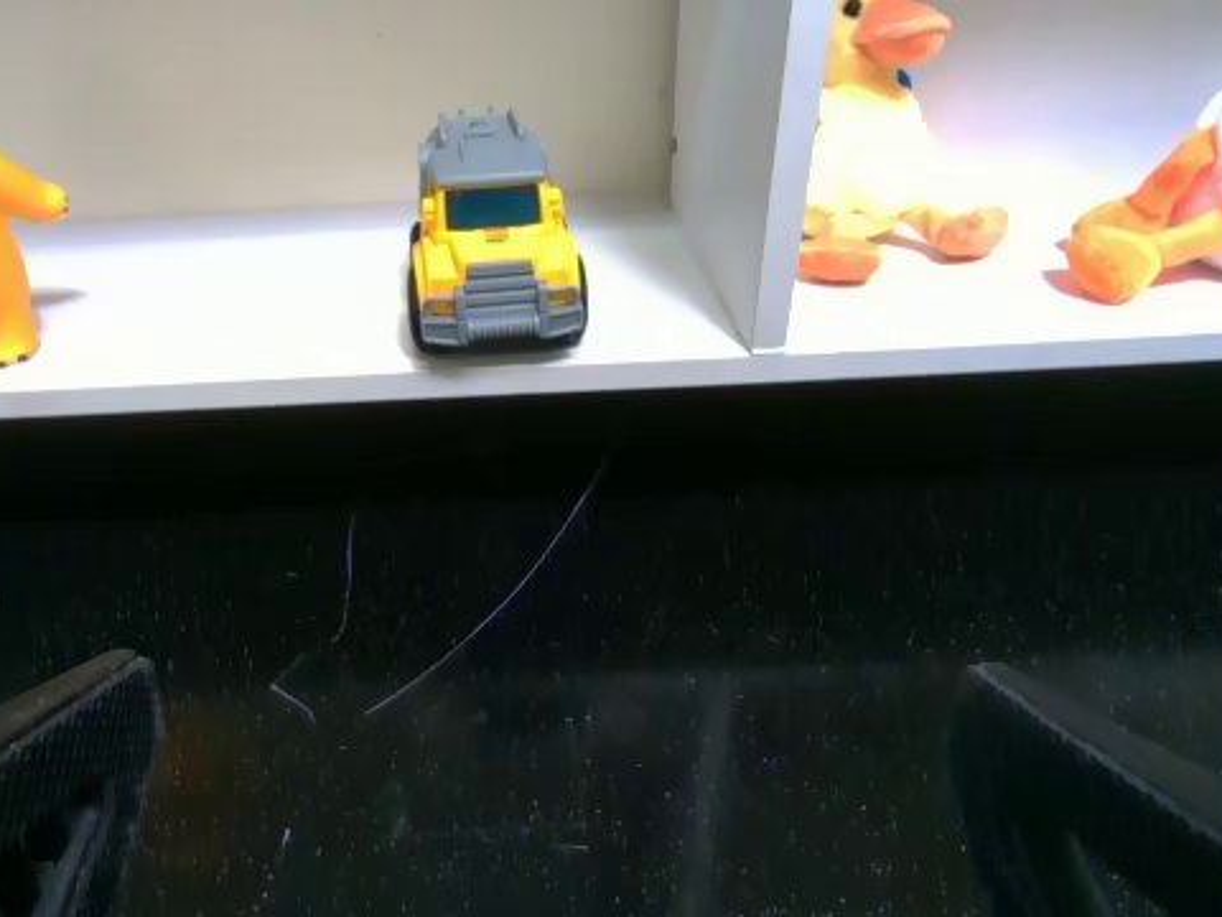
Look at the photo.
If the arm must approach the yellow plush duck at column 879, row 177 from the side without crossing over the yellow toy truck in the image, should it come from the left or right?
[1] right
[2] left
[1]

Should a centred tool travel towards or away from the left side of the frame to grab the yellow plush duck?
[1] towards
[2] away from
[2]

